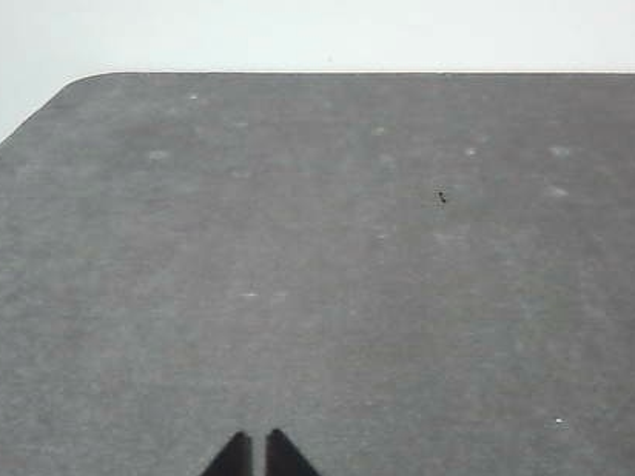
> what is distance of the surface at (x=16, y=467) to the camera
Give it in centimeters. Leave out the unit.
26.0
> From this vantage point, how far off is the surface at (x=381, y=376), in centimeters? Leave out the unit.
31.2
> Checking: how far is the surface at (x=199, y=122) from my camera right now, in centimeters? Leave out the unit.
59.0
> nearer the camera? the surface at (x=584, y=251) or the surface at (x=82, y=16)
surface at (x=584, y=251)
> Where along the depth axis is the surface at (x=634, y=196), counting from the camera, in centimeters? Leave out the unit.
47.1
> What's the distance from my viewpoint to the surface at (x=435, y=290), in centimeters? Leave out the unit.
37.3
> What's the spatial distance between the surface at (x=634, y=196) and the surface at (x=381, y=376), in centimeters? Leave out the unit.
25.0
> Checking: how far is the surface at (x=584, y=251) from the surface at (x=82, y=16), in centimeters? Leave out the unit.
51.4
